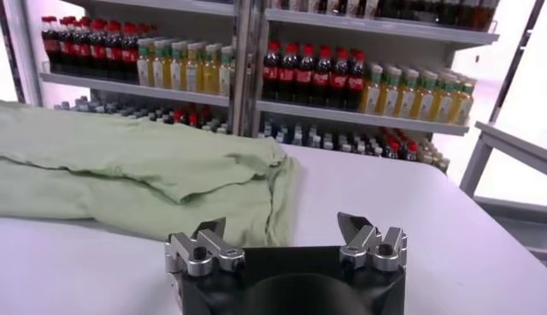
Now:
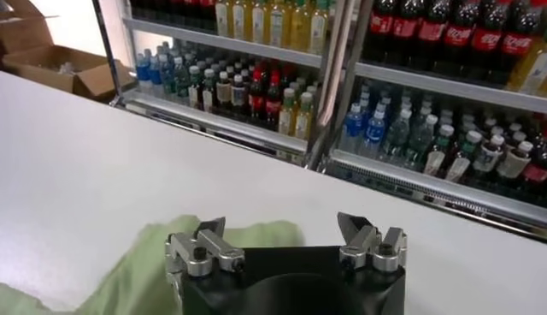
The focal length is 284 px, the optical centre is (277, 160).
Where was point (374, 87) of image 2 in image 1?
[275, 123]
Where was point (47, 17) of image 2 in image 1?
out of view
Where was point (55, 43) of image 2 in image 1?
out of view
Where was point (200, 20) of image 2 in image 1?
[122, 73]
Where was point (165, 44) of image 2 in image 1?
[83, 97]
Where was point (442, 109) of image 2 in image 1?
[325, 133]
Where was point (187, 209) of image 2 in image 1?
[147, 149]
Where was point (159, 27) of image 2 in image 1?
[80, 80]
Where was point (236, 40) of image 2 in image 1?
[156, 89]
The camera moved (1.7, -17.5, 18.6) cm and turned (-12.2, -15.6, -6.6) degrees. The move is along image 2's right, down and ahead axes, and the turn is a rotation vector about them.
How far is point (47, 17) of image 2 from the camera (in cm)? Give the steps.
In image 1: out of view, so can't triangulate
Estimated depth ≈ 224.1 cm
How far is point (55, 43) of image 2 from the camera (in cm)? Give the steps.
In image 1: out of view, so can't triangulate
Estimated depth ≈ 234.6 cm
